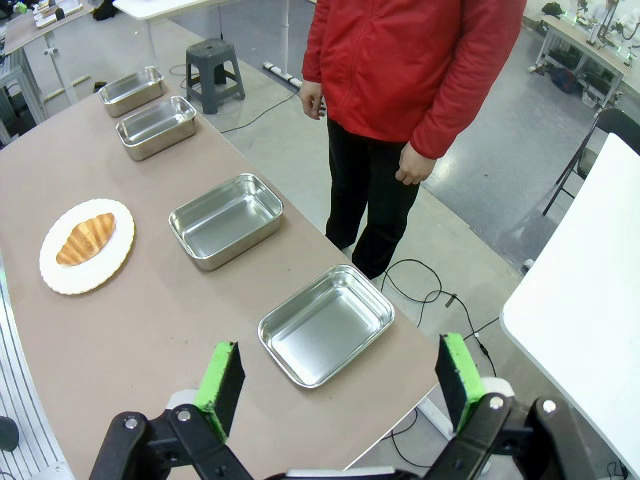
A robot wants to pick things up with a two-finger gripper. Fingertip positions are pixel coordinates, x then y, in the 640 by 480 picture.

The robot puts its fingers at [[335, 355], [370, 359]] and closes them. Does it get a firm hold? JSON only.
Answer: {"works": false, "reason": "off_balance"}

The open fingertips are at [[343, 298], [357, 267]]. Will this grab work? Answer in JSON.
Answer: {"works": true}

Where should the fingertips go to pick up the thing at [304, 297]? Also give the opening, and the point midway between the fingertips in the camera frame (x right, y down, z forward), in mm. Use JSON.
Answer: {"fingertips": [[339, 346], [367, 368]], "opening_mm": 53, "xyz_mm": [49, 167, 528]}

